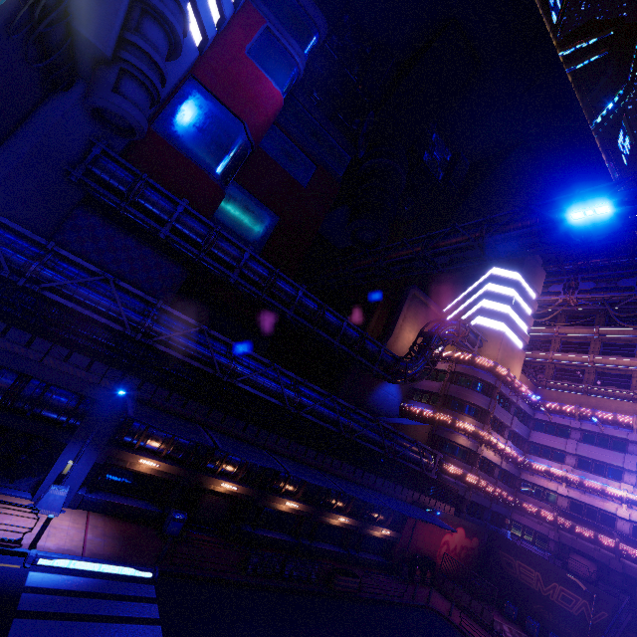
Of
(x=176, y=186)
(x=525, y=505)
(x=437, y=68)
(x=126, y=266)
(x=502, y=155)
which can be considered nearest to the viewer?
(x=126, y=266)

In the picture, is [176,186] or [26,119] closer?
[26,119]

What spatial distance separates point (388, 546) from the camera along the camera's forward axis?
2777 centimetres

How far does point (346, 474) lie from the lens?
24.6m

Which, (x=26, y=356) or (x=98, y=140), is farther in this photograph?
(x=98, y=140)

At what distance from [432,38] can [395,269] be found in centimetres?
4829

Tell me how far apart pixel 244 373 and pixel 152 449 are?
6.47 m

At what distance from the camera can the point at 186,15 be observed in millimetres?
16328

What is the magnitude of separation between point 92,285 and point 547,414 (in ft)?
156

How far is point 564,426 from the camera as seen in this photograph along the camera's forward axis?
3866cm

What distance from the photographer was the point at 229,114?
79.9 feet

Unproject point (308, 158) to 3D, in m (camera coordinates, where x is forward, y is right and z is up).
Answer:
(37.38, -1.23, 18.75)

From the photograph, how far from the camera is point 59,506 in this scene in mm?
14523

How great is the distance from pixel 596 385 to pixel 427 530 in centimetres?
3397

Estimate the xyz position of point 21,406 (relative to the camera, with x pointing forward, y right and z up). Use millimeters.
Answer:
(14898, -13897, -4120)

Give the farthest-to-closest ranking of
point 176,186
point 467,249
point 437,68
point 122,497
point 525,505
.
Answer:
point 437,68 > point 525,505 > point 467,249 > point 176,186 > point 122,497

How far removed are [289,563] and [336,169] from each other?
39.3m

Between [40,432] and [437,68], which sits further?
[437,68]

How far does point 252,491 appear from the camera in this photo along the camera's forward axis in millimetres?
20391

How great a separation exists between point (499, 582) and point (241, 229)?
44374 millimetres

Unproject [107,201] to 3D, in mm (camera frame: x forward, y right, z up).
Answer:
(19000, -12558, 6977)

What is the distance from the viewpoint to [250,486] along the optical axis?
20828 millimetres

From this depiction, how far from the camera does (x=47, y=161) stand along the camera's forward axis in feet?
53.4
